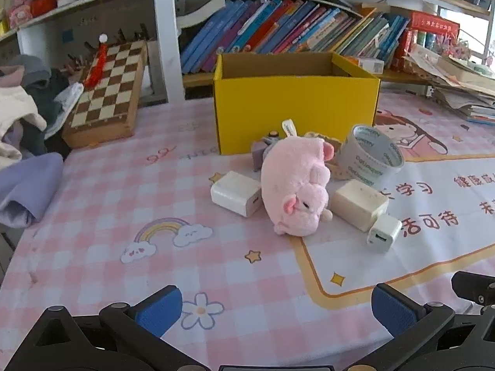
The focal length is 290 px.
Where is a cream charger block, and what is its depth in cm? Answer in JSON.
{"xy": [359, 203], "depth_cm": 30.1}
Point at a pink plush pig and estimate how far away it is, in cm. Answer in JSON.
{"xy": [297, 186], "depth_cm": 27.9}
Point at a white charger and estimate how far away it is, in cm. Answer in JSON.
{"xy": [236, 193], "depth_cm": 31.5}
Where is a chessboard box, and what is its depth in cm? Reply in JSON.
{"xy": [107, 92], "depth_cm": 46.6}
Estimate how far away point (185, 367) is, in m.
0.061
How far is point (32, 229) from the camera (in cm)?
30.0
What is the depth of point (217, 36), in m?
0.603
